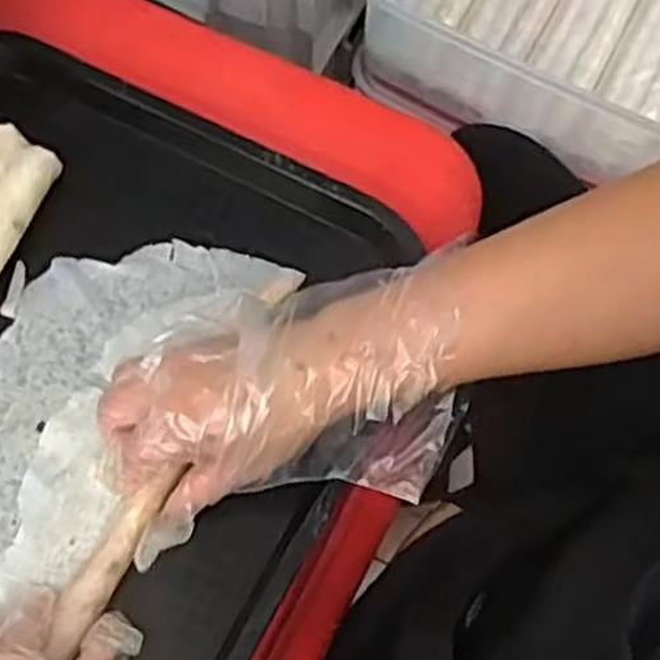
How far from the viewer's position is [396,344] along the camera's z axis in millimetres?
378

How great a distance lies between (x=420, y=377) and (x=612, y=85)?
0.456 metres

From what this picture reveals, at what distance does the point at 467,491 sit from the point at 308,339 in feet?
0.573

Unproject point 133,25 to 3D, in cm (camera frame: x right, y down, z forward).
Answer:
(-12.6, -18.6, 58.6)

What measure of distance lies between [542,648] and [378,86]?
1.864 ft

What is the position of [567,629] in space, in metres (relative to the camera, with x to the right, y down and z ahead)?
(0.083, 0.106, 0.301)

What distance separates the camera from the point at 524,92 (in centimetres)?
69.3

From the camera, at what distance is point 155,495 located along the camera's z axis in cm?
42.9

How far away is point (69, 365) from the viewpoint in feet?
1.553

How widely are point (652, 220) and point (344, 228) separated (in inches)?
7.76

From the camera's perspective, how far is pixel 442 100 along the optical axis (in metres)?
0.757

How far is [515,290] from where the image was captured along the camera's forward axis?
1.218ft

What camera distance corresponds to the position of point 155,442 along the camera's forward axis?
1.269 ft

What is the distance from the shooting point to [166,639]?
0.409 meters

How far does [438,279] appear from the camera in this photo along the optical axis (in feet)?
1.275

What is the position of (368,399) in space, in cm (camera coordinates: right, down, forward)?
(1.6, 3.2, 38.3)
